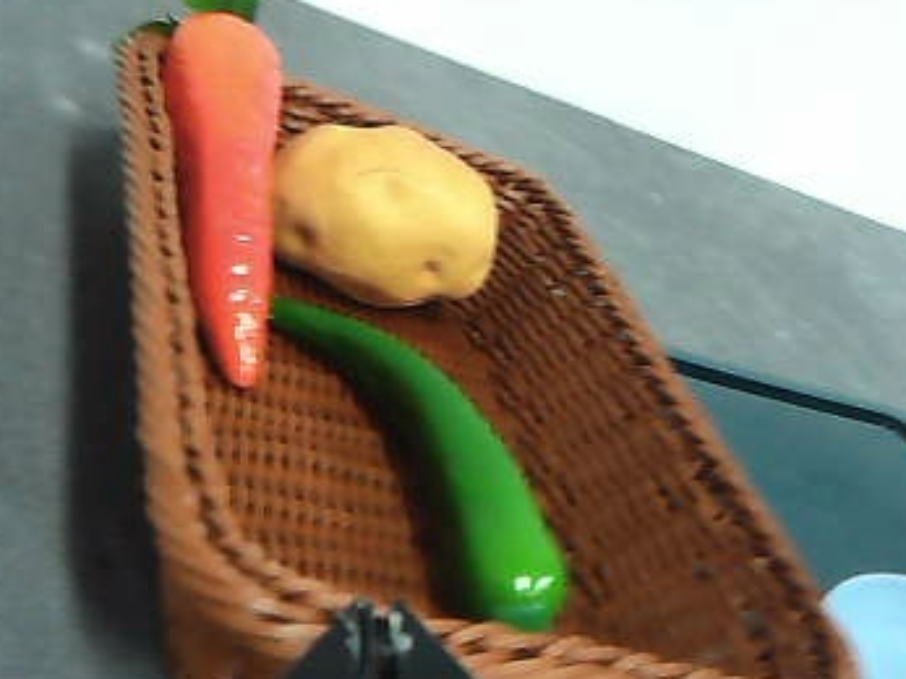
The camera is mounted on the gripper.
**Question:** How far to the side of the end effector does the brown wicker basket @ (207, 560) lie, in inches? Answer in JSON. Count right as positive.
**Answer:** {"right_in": -1.3}

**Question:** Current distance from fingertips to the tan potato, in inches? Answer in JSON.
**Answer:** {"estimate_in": 12.0}

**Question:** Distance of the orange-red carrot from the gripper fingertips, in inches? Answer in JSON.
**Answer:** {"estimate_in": 11.0}

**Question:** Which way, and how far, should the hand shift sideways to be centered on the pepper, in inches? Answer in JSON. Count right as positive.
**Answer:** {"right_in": 0.8}

